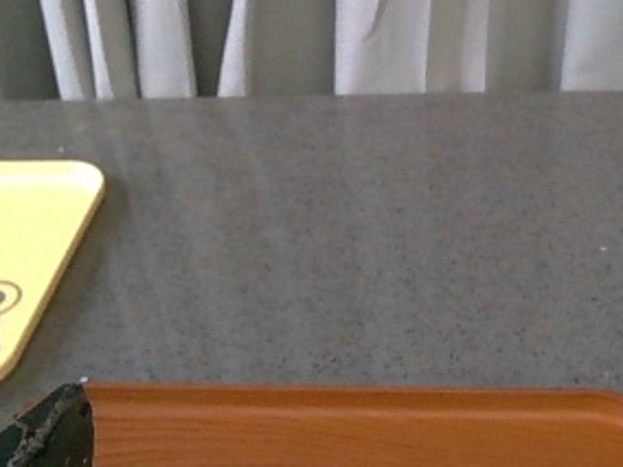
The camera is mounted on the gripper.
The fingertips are 243 mm off the tabletop.
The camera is 317 mm above the tabletop.
